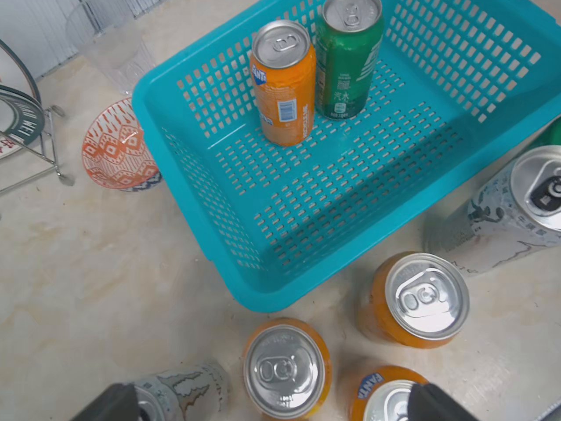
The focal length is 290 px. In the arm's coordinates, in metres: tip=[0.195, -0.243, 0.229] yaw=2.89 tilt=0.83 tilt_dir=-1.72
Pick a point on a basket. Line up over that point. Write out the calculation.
Basket: pixel (483, 69)
Going straight down, the gripper lands at: (281, 366)
Offset right in the picture: about 0.210 m
Offset up in the picture: about 0.260 m
Picture right, in the arm's axes = (cos(yaw), sin(yaw)) = (cos(2.89), sin(2.89)) = (-0.969, 0.249)
Picture up, in the arm's axes = (-sin(yaw), cos(yaw)) = (-0.249, -0.969)
Move = offset right * picture right + offset up * picture up = 0.210 * (-0.969, 0.249) + 0.260 * (-0.249, -0.969) = (-0.268, -0.200) m
Goal = tip + move = (0.195, -0.243) + (-0.268, -0.200) = (-0.073, -0.443) m
Length of the move = sqrt((-0.268)^2 + (-0.200)^2) = 0.334 m
Lined up already (within 0.02 m)? 0.334 >= 0.02, so no
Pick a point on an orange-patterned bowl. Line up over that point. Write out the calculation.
Orange-patterned bowl: pixel (119, 164)
Going straight down, the gripper lands at: (281, 366)
Offset right in the picture: about -0.211 m
Offset up in the picture: about 0.215 m
Picture right, in the arm's axes = (cos(yaw), sin(yaw)) = (cos(2.89), sin(2.89)) = (-0.969, 0.249)
Picture up, in the arm's axes = (-sin(yaw), cos(yaw)) = (-0.249, -0.969)
Move = offset right * picture right + offset up * picture up = -0.211 * (-0.969, 0.249) + 0.215 * (-0.249, -0.969) = (0.151, -0.261) m
Goal = tip + move = (0.195, -0.243) + (0.151, -0.261) = (0.346, -0.504) m
Length of the move = sqrt(0.151^2 + (-0.261)^2) = 0.302 m
Lined up already (within 0.02 m)? 0.302 >= 0.02, so no
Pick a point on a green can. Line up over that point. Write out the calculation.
Green can: pixel (351, 25)
Going straight down, the gripper lands at: (281, 366)
Offset right in the picture: about 0.070 m
Offset up in the picture: about 0.268 m
Picture right, in the arm's axes = (cos(yaw), sin(yaw)) = (cos(2.89), sin(2.89)) = (-0.969, 0.249)
Picture up, in the arm's axes = (-sin(yaw), cos(yaw)) = (-0.249, -0.969)
Move = offset right * picture right + offset up * picture up = 0.070 * (-0.969, 0.249) + 0.268 * (-0.249, -0.969) = (-0.135, -0.242) m
Goal = tip + move = (0.195, -0.243) + (-0.135, -0.242) = (0.060, -0.485) m
Length of the move = sqrt((-0.135)^2 + (-0.242)^2) = 0.277 m
Lined up already (within 0.02 m)? 0.277 >= 0.02, so no
